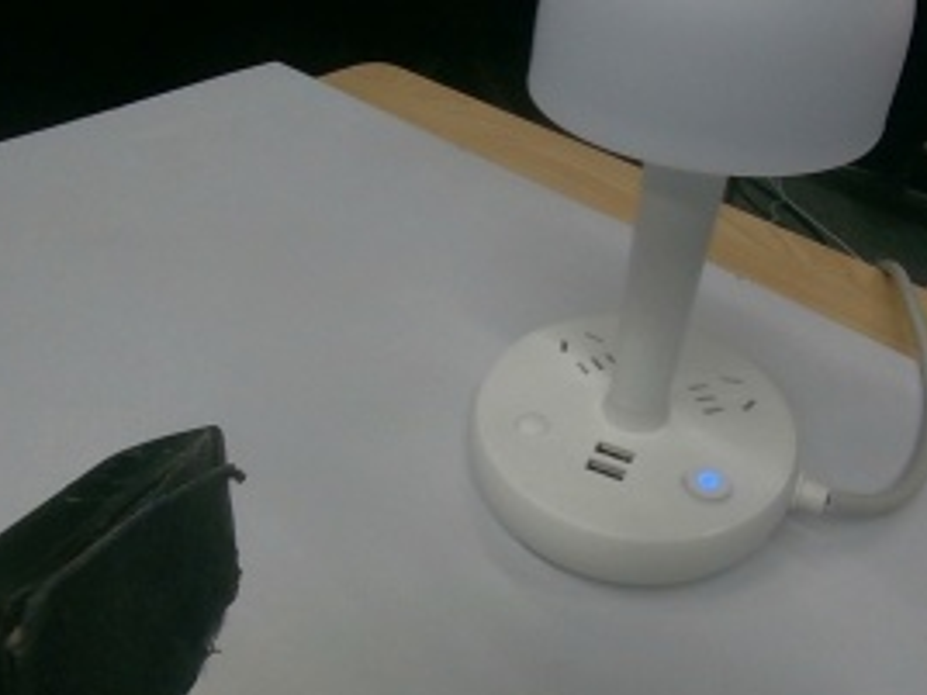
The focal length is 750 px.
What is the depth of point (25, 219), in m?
0.396
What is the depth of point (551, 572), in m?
0.256
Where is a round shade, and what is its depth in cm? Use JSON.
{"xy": [735, 88], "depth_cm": 15.4}
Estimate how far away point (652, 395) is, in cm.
25.4
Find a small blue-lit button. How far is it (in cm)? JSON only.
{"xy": [707, 482], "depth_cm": 24.7}
